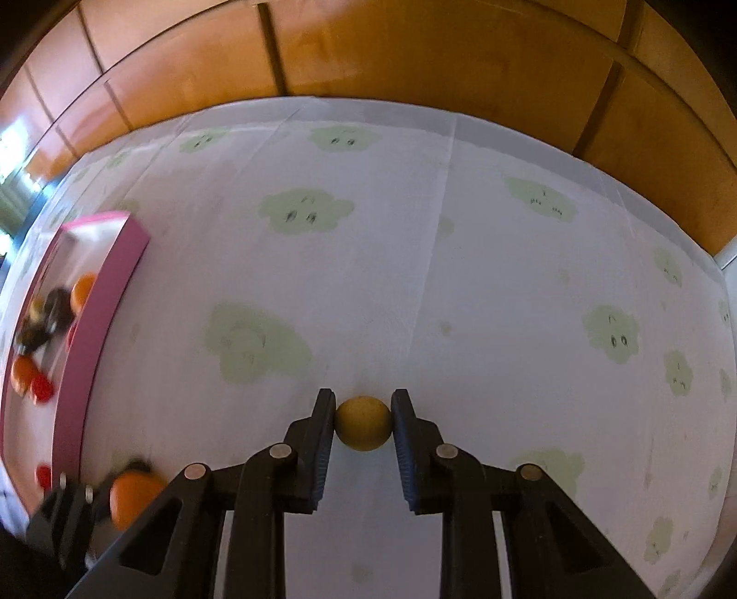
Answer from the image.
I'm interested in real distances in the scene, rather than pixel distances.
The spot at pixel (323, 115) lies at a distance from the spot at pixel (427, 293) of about 22.6 cm.
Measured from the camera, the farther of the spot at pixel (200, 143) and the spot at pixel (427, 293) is the spot at pixel (200, 143).
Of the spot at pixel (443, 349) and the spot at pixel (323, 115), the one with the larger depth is the spot at pixel (323, 115).
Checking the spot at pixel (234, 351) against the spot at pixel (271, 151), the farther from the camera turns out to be the spot at pixel (271, 151).
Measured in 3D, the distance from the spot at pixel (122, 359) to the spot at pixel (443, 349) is 21.1 cm.
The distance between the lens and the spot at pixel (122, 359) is 14.4 cm.
